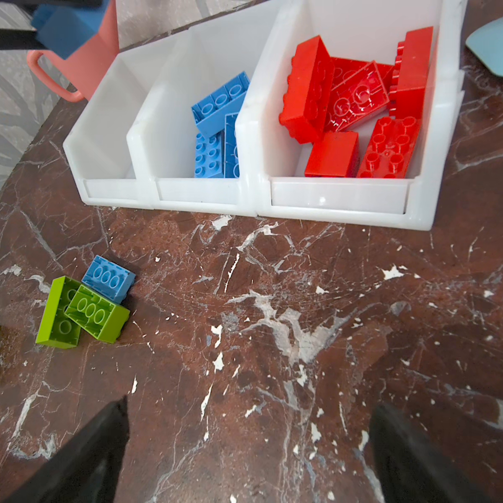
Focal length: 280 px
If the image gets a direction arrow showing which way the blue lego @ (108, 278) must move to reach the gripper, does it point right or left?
right
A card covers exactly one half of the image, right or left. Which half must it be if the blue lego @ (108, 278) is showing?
right
